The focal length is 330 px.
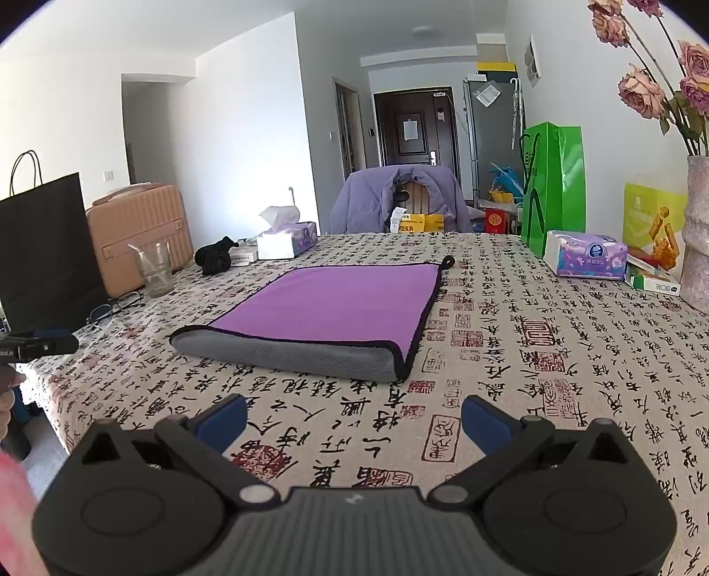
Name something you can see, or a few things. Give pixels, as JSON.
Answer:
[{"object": "black paper bag", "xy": [44, 252]}]

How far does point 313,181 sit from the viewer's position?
115.40 inches

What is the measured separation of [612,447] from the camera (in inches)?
2.39

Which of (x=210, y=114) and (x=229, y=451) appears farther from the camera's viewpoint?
(x=210, y=114)

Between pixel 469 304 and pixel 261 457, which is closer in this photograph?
pixel 261 457

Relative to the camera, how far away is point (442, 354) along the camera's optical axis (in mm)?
321

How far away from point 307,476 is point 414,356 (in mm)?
166

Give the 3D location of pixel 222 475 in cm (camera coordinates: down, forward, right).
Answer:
(3.2, 5.9, -2.8)

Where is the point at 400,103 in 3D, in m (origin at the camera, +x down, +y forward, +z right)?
(-3.262, 4.166, 0.671)

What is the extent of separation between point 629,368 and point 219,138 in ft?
12.492

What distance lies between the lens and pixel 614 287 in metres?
0.414

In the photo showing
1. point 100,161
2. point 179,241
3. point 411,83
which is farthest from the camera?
point 411,83

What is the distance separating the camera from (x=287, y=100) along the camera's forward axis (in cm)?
258.3

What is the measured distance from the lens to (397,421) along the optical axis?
24.3cm

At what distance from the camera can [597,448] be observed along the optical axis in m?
0.065

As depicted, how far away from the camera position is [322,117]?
2953 mm

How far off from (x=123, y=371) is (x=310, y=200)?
2.938 m

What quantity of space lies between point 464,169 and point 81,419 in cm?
504.1
